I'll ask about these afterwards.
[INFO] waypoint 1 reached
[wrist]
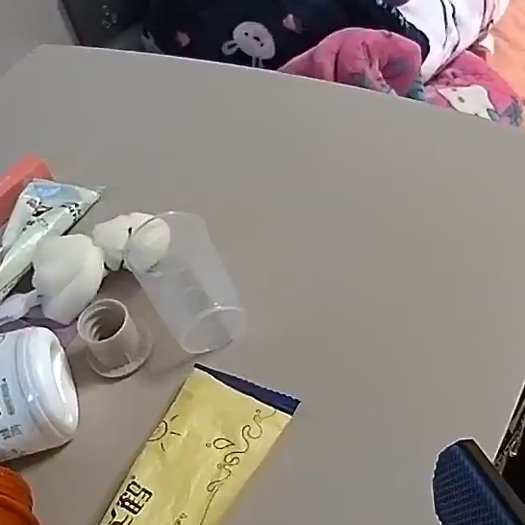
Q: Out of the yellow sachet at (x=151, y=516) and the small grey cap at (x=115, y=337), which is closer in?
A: The yellow sachet
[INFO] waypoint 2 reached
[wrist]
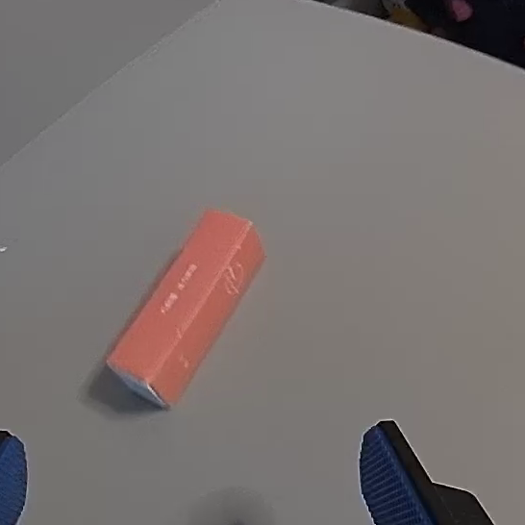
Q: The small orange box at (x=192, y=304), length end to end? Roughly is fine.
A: 7 cm
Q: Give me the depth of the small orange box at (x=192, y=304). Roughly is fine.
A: 18 cm
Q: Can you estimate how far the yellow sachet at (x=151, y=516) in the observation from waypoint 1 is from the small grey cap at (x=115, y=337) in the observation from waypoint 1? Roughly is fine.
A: 8 cm
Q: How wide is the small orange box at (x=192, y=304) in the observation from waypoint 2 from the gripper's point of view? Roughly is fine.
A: 3 cm
